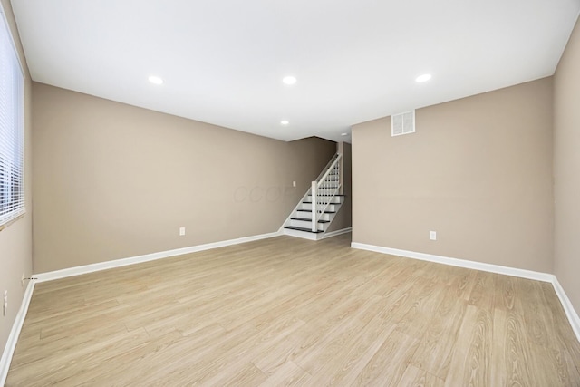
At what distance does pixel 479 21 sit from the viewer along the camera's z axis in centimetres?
176

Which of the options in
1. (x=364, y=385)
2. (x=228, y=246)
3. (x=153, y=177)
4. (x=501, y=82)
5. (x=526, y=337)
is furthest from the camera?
(x=228, y=246)

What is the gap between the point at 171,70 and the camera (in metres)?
2.44

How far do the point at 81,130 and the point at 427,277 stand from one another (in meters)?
4.68

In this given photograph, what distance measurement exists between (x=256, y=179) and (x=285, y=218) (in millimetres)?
1293

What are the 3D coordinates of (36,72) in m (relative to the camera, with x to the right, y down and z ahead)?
(-2.68, -1.28, 2.50)

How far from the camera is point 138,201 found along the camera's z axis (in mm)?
3498

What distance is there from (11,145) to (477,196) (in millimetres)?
4757

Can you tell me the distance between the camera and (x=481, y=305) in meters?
2.14

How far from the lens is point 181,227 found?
3.96m

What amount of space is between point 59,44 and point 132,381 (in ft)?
8.81

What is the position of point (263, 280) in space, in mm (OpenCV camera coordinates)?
(-318, 1034, 2811)

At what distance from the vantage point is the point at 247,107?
11.4 feet

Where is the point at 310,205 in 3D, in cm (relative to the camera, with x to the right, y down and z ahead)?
(52, 30, 600)

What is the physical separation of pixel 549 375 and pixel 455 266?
2.09 metres

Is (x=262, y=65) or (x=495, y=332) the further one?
(x=262, y=65)

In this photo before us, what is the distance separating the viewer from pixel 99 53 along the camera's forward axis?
2148mm

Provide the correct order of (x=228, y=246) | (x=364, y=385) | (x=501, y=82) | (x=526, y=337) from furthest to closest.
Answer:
(x=228, y=246) → (x=501, y=82) → (x=526, y=337) → (x=364, y=385)

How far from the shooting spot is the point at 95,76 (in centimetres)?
257

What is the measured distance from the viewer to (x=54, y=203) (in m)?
2.84

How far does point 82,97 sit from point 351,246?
15.2ft

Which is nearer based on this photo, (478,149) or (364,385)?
(364,385)
